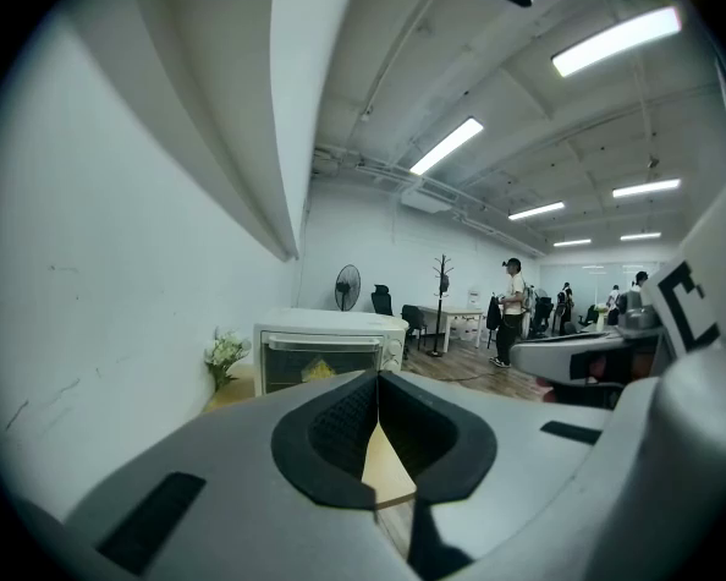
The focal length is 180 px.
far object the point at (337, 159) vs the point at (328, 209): point at (328, 209)
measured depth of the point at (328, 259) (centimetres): 333
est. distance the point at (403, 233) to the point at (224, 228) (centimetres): 364
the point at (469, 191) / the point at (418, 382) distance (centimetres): 458
